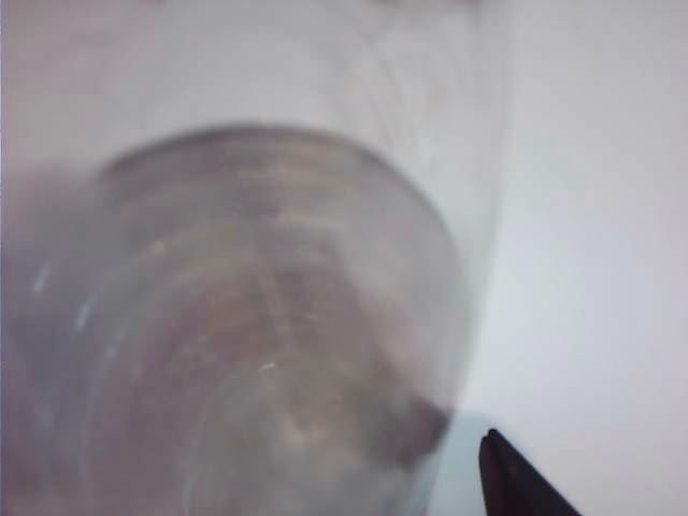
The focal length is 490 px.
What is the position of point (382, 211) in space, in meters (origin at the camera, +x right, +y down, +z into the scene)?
(0.015, -0.021, 0.228)

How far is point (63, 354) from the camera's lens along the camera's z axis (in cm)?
20.3

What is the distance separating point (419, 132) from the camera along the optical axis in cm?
25.0

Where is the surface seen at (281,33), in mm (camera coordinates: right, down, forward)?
(-42, -136, 299)

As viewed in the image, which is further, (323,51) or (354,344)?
(323,51)

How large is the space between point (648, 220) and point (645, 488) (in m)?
0.111

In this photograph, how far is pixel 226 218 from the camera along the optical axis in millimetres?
230

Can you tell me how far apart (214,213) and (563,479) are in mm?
179

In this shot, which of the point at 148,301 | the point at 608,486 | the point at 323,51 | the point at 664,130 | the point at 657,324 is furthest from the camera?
the point at 323,51

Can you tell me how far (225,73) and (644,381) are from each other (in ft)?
0.840

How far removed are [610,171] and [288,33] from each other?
7.80 inches

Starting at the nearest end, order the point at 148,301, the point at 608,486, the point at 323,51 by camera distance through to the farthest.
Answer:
the point at 608,486, the point at 148,301, the point at 323,51

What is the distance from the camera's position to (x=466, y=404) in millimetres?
178

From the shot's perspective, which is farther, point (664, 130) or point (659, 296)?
point (664, 130)

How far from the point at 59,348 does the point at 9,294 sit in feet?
0.133

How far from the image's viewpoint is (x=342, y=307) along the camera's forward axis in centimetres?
20.5

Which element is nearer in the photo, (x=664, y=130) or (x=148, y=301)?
(x=148, y=301)

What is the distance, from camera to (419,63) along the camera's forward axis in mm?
277

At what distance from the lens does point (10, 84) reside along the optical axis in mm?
290

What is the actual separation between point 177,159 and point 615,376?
0.718ft

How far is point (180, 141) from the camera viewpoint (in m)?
0.257

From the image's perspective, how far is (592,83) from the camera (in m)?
0.261

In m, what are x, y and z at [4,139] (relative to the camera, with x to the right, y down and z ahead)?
(-0.187, -0.064, 0.265)
